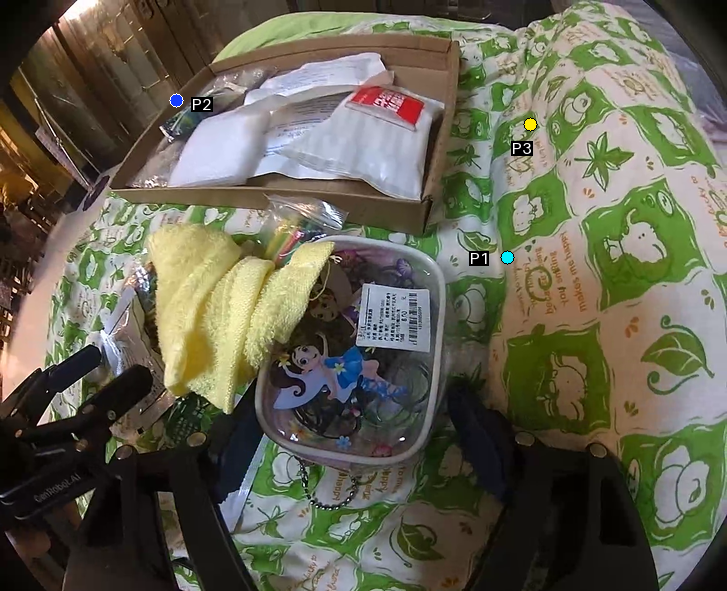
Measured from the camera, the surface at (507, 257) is 11.8cm away.
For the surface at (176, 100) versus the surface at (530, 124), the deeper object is the surface at (176, 100).
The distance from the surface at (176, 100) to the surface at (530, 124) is 34.4cm.
